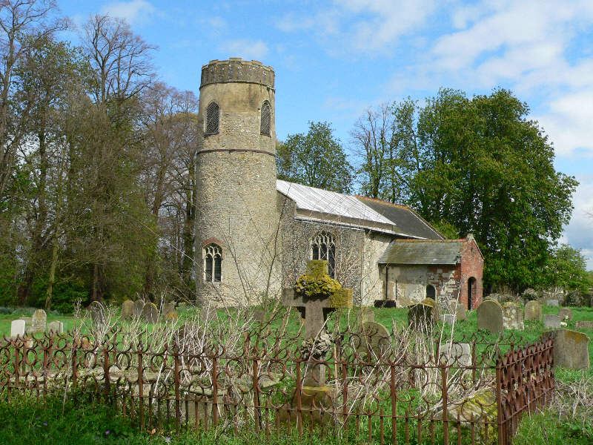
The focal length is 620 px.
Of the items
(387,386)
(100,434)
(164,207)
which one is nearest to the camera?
(100,434)

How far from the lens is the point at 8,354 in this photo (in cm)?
776

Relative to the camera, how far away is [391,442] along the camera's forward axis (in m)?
6.16

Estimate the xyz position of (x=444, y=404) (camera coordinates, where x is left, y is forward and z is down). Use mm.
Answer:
(-1386, 5781, 1705)

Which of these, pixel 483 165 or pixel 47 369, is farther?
pixel 483 165

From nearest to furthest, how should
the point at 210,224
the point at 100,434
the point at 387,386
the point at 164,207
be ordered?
the point at 100,434
the point at 387,386
the point at 210,224
the point at 164,207

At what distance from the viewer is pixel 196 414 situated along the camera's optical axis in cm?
654

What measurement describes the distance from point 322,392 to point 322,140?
38.4 metres

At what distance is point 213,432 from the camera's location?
6.34 m

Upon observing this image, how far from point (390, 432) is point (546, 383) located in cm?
253

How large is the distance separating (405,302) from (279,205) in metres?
7.35

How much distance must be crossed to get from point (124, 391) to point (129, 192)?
20398 millimetres

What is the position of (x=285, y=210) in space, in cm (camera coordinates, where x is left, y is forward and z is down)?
(48, 2748, -54)

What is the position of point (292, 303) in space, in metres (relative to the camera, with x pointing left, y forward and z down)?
(0.05, 8.30, 1.09)

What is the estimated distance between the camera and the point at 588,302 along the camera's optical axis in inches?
1342

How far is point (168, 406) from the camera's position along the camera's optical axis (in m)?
6.58

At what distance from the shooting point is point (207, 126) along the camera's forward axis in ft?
87.4

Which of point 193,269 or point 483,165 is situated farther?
point 483,165

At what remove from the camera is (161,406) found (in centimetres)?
699

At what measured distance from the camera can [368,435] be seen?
20.2 feet

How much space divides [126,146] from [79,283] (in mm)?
6561

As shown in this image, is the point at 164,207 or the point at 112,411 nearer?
the point at 112,411

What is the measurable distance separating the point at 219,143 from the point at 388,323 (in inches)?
467
